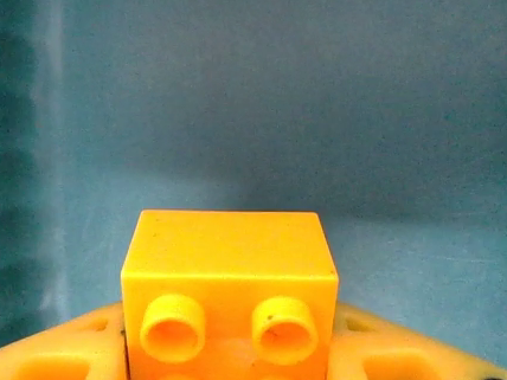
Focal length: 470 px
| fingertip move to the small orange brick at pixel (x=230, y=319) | right: 0.0 cm / up: 2.0 cm / back: 1.8 cm |
